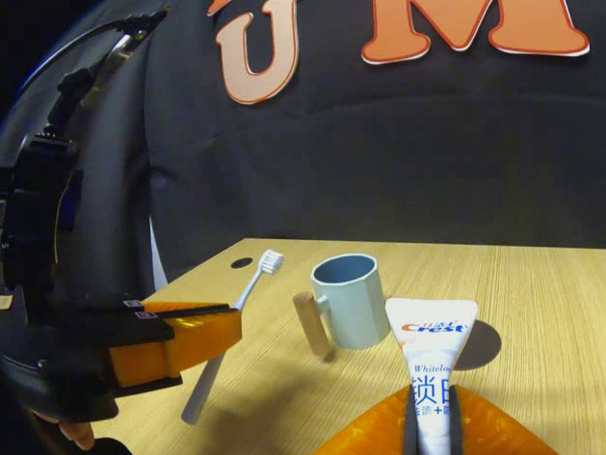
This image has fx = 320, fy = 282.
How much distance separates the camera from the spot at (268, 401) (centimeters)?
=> 27.8 centimeters
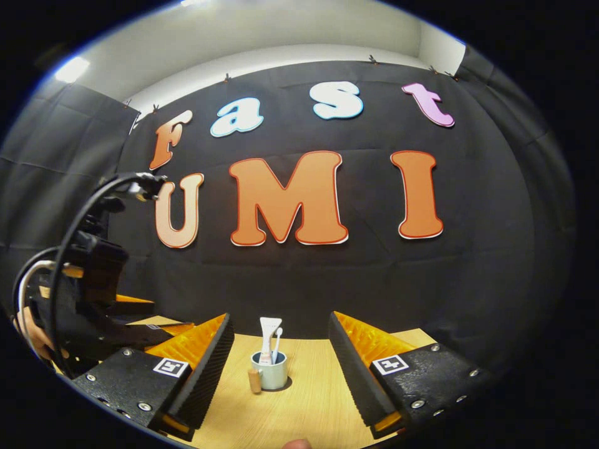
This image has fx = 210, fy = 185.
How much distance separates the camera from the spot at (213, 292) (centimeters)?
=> 62.9 centimeters
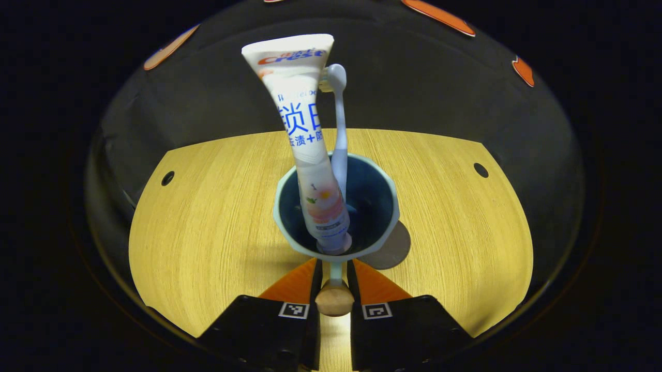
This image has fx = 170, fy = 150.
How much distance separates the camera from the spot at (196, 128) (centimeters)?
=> 25.9 centimeters
